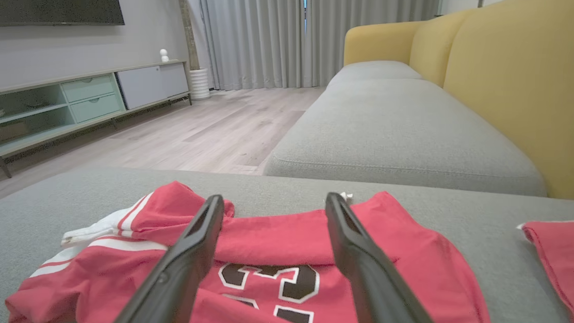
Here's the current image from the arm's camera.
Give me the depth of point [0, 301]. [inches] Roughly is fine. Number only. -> 8
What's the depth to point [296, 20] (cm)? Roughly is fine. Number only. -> 333
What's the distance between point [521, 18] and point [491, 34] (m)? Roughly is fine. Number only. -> 0.17
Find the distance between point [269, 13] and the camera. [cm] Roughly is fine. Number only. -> 337
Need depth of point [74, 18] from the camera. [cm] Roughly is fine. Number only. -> 190
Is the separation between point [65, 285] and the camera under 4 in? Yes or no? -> No
